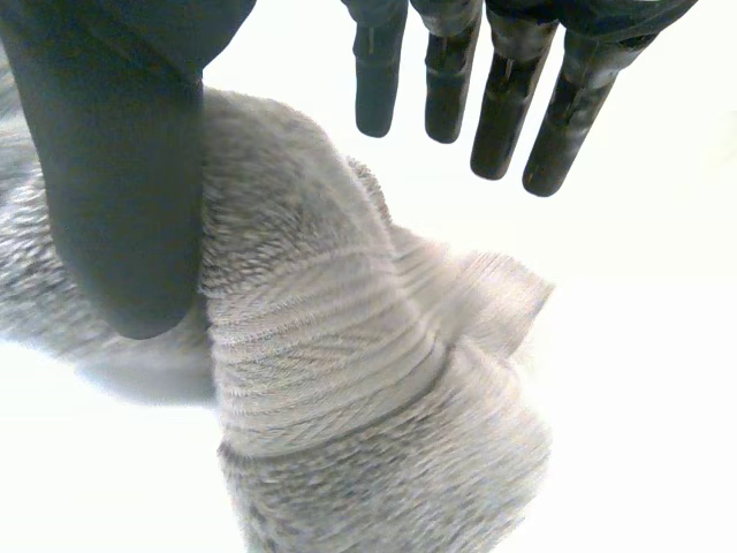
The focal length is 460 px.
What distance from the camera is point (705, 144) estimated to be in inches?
21.63

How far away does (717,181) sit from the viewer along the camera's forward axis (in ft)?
1.79

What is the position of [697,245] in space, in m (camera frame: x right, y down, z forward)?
(0.385, -0.031, 0.520)

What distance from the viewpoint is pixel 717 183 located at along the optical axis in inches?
21.46

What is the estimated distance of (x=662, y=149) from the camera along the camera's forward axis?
1.916 ft

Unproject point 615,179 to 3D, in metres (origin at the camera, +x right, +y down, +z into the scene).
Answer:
(0.330, -0.123, 0.592)

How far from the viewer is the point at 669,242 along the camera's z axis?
0.49m

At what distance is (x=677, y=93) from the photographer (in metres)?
0.56

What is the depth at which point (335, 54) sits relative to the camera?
0.53m

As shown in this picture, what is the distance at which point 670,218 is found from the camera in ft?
1.83

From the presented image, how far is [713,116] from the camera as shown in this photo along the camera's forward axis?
53.9cm
